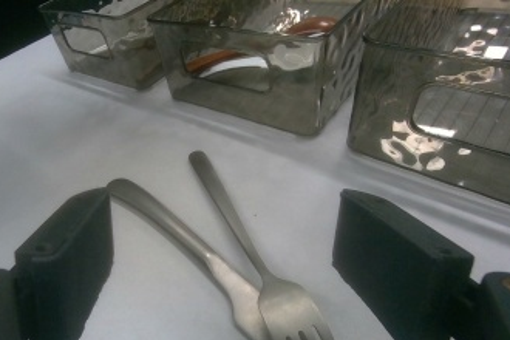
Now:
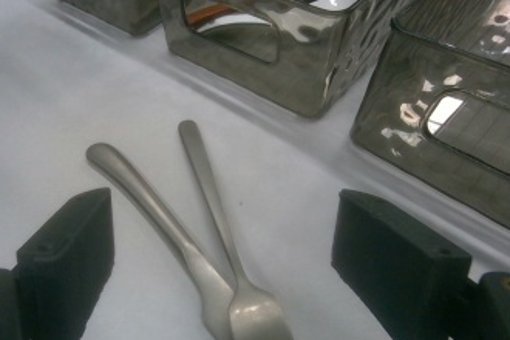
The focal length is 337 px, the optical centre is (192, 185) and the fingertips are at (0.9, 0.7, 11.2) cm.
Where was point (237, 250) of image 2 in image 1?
[259, 253]
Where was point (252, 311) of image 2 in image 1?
[281, 300]
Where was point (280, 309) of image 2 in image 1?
[309, 296]
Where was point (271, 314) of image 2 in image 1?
[300, 301]
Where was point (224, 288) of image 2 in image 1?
[251, 289]
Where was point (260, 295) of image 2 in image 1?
[287, 286]
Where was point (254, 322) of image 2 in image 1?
[284, 310]
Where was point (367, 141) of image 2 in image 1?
[363, 147]
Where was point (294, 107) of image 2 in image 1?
[292, 128]
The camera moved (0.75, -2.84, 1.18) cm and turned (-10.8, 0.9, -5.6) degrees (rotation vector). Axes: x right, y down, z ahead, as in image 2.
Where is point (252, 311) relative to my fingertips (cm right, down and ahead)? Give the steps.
Match in image 1: (281, 300)
Lens distortion: small
Corrected for the turn = (281, 300) rotated by (10.8, -0.9, 5.6) degrees = (263, 240)
Shift in y = 240 - 311 = -71 px
Pixels from centre = 240 - 185 = 55 px
Depth = (focal length * move down - pixels from centre * move ahead) / shift = (337 * (-2.84) - 55 * 1.18) / (-71) = (-957.08 - 64.9) / (-71) = -1021.98 / (-71) = 14.4 cm
Right of the camera = (x - centre x) * depth / focal length = (252 - 192) * 14.4 / 337 = 2.6 cm
Down from the camera = (y - centre y) * depth / focal length = (311 - 185) * 14.4 / 337 = 5.4 cm
Offset = (right, down, depth) - fingertips = (2.6, 5.4, 14.4) - (0.9, 0.7, 11.2) = (1.7, 4.7, 3.2) cm
Between the fingers? no
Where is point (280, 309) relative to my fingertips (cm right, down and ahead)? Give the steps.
Match in image 1: (309, 296)
Lens distortion: small
Corrected for the turn = (309, 296) rotated by (10.8, -0.9, 5.6) degrees = (290, 239)
Shift in y = 239 - 309 = -70 px
Pixels from centre = 239 - 185 = 54 px
Depth = (focal length * move down - pixels from centre * move ahead) / shift = (337 * (-2.84) - 54 * 1.18) / (-70) = (-957.08 - 63.72) / (-70) = -1020.8 / (-70) = 14.6 cm
Right of the camera = (x - centre x) * depth / focal length = (280 - 192) * 14.6 / 337 = 3.8 cm
Down from the camera = (y - centre y) * depth / focal length = (309 - 185) * 14.6 / 337 = 5.4 cm
Offset = (right, down, depth) - fingertips = (3.8, 5.4, 14.6) - (0.9, 0.7, 11.2) = (2.9, 4.7, 3.4) cm
Between the fingers? no
